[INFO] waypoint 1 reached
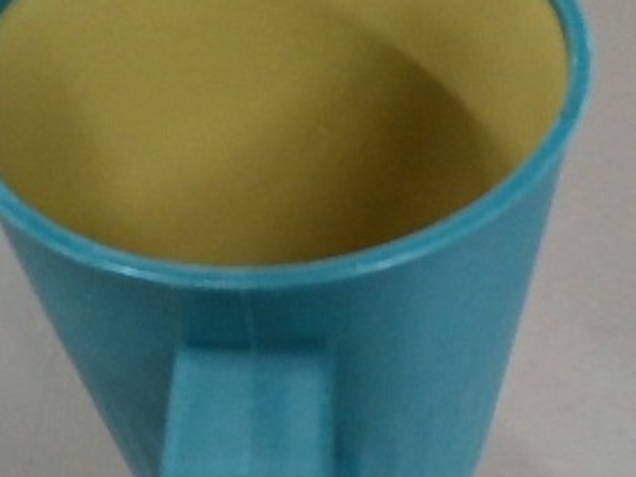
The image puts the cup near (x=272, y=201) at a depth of 179 mm.
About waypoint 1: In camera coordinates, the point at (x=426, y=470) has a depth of 136 mm.
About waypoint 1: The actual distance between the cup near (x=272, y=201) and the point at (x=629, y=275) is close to 146 mm.
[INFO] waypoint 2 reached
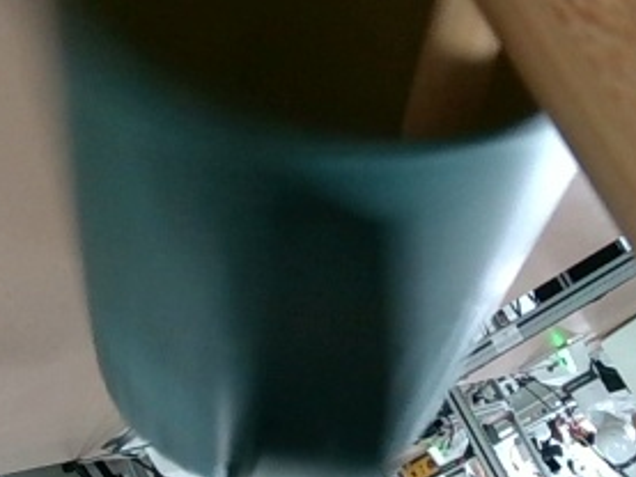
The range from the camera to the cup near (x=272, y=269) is 120 mm.
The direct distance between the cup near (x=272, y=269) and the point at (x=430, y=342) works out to 27 mm.
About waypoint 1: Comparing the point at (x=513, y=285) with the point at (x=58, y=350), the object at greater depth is the point at (x=58, y=350).
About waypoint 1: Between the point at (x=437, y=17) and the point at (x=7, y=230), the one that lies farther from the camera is the point at (x=437, y=17).
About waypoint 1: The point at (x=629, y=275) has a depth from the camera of 276 mm.
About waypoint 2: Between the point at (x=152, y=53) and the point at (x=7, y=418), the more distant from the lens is the point at (x=7, y=418).
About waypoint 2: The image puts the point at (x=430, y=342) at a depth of 130 mm.
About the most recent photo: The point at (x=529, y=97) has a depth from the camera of 112 mm.
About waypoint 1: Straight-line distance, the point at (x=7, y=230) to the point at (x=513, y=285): 64 mm.
